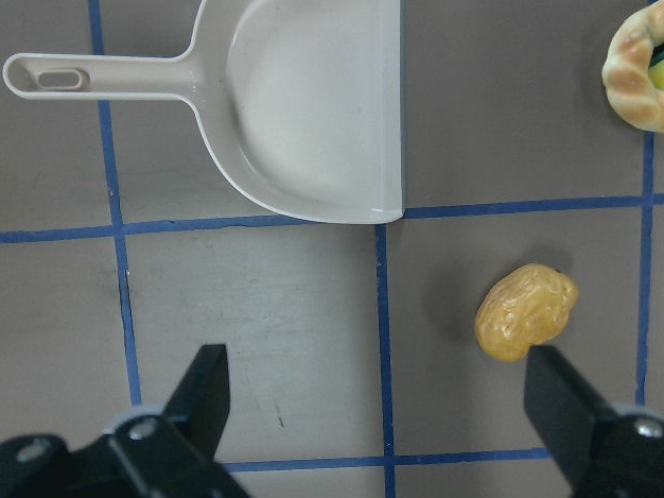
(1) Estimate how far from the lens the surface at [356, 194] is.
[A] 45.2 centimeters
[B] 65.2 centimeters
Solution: [A] 45.2 centimeters
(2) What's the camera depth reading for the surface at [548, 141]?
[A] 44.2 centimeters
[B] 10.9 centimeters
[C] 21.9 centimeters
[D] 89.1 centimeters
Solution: [A] 44.2 centimeters
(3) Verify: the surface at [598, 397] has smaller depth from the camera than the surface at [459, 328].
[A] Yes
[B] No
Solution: [A] Yes
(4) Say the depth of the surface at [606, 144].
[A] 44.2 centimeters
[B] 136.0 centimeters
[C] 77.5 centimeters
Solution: [A] 44.2 centimeters
